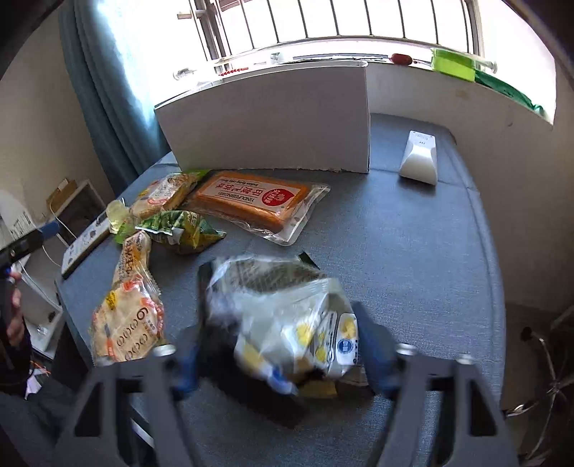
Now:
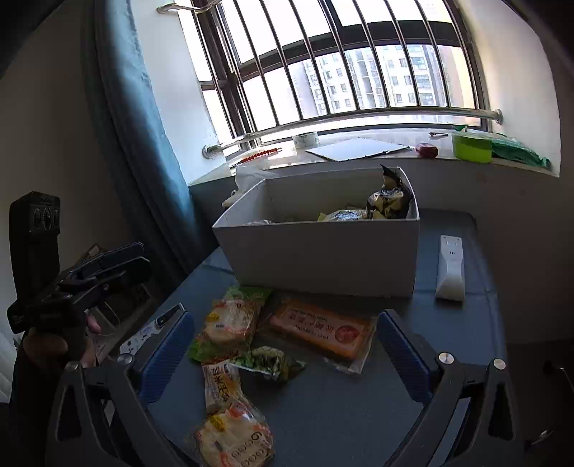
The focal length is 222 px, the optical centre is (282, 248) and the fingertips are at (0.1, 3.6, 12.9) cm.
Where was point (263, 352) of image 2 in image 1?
[171, 212]
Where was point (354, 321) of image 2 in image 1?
[289, 185]
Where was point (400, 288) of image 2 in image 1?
[352, 159]
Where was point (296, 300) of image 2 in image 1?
[230, 172]
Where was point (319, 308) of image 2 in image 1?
[252, 176]
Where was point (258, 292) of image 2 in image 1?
[195, 172]
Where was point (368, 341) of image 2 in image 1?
[305, 206]
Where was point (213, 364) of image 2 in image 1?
[130, 236]
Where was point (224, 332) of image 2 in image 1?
[145, 204]
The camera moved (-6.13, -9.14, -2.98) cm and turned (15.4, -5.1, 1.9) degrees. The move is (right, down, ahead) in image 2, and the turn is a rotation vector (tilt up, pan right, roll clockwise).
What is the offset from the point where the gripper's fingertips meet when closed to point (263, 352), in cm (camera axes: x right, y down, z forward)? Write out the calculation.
In image 1: (171, 212)
Lens distortion: too large to triangulate
Depth by eye ≈ 21.7 cm
Right of the camera ≈ -2.1 cm
Down from the camera ≈ 11.0 cm
Offset = (right, down, depth) - fingertips = (-2.1, 11.0, 21.7) - (0.1, 3.6, 12.9) = (-2.2, 7.4, 8.8) cm
Is that point where the fingertips would close? no
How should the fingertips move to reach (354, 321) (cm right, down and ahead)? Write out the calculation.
In image 1: (289, 185)
Lens distortion: too large to triangulate
Depth by eye ≈ 24.7 cm
Right of the camera ≈ 8.6 cm
Down from the camera ≈ 8.7 cm
Offset = (right, down, depth) - fingertips = (8.6, 8.7, 24.7) - (0.1, 3.6, 12.9) = (8.5, 5.1, 11.8) cm
Is that point where the fingertips would close? no
